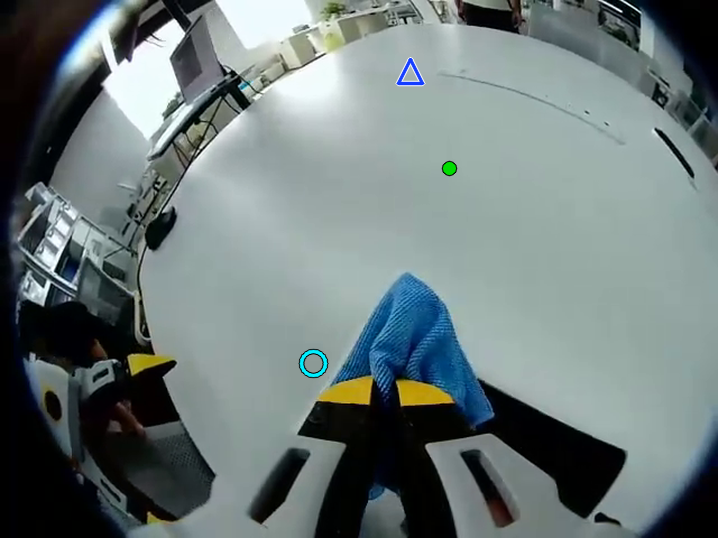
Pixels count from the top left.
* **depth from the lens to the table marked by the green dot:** 18.7 cm
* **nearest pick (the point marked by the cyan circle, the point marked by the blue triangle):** the point marked by the cyan circle
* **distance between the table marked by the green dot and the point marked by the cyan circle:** 19.3 cm
